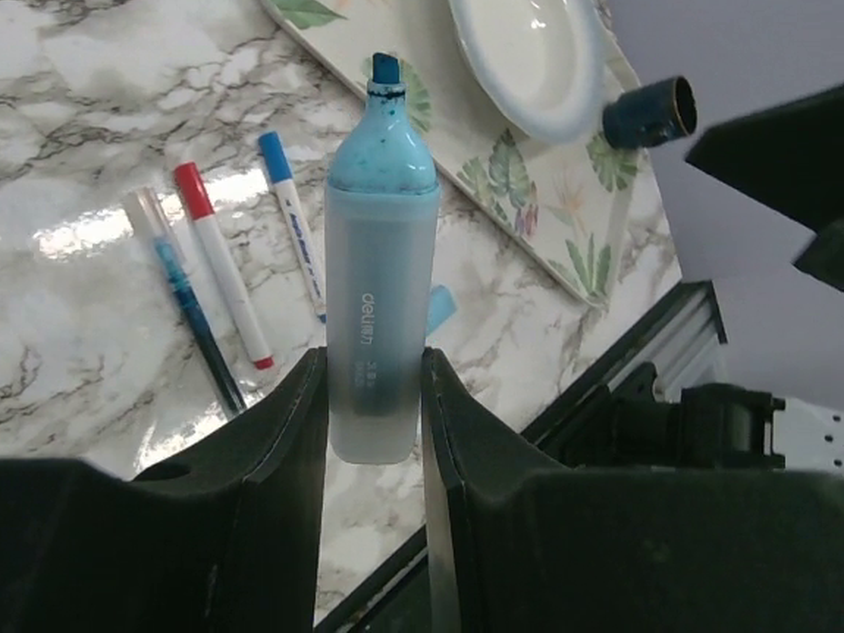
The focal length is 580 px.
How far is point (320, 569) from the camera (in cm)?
35.1
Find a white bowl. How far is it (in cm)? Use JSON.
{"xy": [520, 0], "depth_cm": 51.8}
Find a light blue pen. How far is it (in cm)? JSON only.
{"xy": [278, 169], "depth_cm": 35.1}
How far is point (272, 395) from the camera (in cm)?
10.7
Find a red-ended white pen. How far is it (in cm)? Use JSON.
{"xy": [187, 176], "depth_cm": 31.2}
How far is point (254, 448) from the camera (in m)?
0.082
